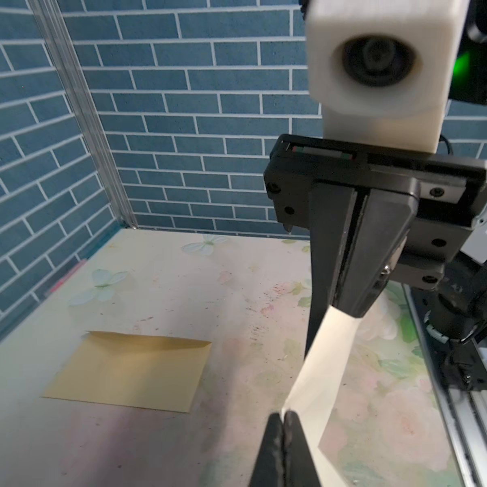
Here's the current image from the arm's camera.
Query: In this gripper camera view, is the mustard-yellow envelope too wide to fit between fingers that open to 200 mm?
Result: no
Query: In the camera view, which way is the letter from the mustard-yellow envelope: left or right?
Result: right
Query: If the mustard-yellow envelope were pushed to the letter, would it move closer to the viewer or farther from the viewer?
Result: closer
